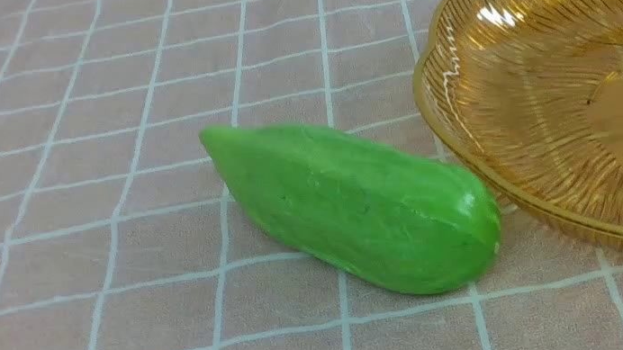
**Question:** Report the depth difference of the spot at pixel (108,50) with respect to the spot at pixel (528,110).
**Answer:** by 5.5 inches

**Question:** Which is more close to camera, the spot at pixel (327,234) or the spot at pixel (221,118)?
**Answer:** It's the spot at pixel (327,234).

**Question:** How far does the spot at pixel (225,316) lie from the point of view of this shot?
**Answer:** 11.9 inches, roughly.

